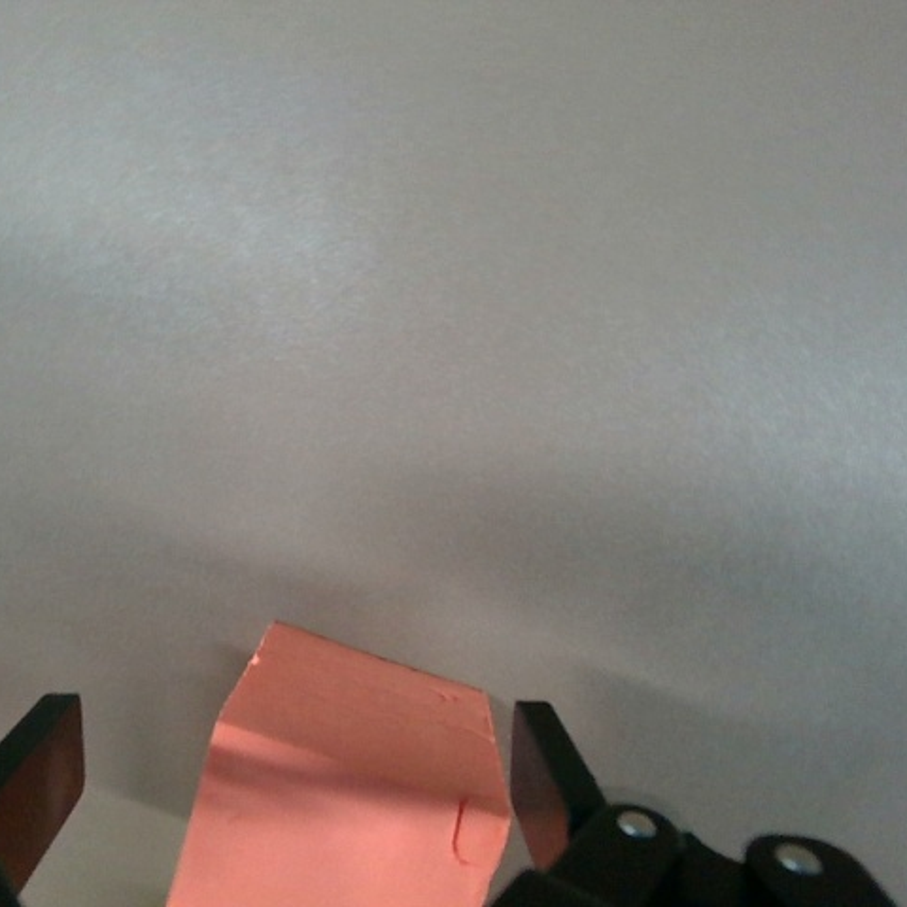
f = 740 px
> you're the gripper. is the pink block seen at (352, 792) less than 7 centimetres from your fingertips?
Yes
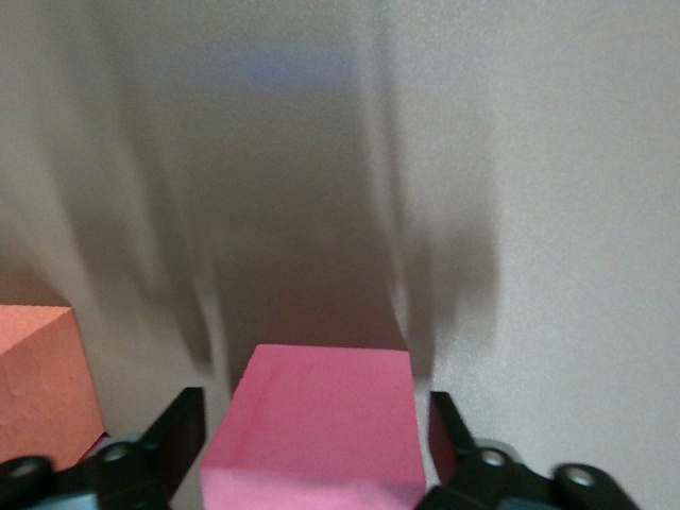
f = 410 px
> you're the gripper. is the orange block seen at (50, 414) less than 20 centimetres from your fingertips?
Yes
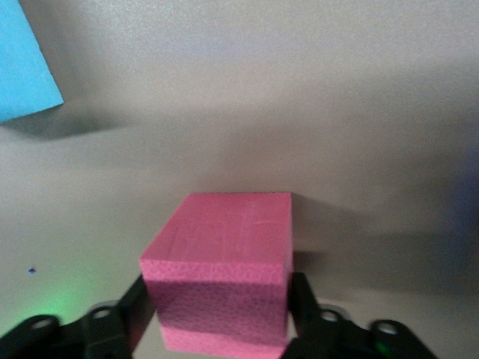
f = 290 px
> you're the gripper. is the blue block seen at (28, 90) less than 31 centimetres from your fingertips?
Yes
